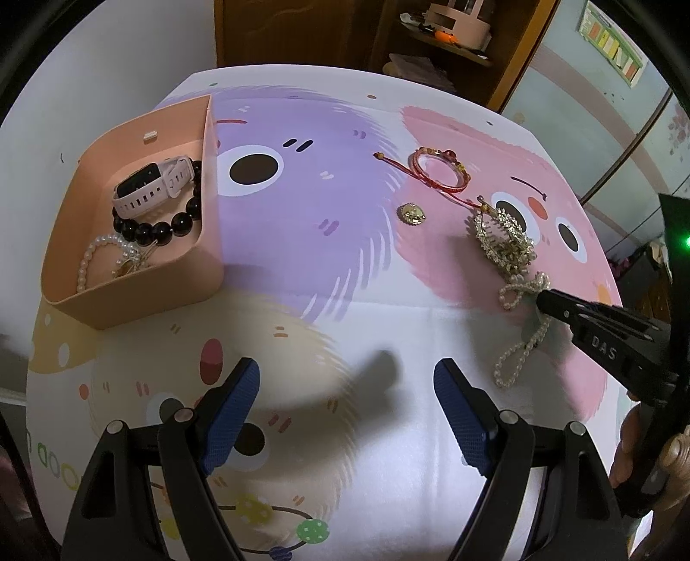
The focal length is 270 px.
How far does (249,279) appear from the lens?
0.153 meters

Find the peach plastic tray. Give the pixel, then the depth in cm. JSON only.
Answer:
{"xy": [142, 298], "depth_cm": 11.4}

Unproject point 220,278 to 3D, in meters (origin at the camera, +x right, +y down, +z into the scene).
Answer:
(-0.072, -0.009, 0.145)

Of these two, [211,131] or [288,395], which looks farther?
[211,131]

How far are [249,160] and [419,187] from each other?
0.148 meters

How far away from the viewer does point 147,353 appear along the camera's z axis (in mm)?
123

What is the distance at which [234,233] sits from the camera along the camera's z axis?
0.165 metres

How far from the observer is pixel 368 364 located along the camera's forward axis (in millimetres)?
144

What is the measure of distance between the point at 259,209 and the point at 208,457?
0.522 feet

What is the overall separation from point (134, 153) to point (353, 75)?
0.332 metres

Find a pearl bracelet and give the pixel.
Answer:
[92,255]

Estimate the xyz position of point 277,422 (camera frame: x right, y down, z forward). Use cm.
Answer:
(-3.4, 6.7, 12.3)

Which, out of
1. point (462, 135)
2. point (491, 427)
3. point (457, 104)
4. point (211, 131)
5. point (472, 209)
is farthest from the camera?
point (457, 104)

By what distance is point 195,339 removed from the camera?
133mm

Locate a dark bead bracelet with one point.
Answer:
(172,222)

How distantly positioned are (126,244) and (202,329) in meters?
0.092

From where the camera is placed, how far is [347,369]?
0.141 meters

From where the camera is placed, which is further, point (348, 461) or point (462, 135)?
point (462, 135)

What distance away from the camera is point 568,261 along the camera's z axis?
8.57 inches

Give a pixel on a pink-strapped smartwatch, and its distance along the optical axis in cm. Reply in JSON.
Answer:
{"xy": [151, 184], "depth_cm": 12.1}

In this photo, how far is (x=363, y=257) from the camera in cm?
17.1
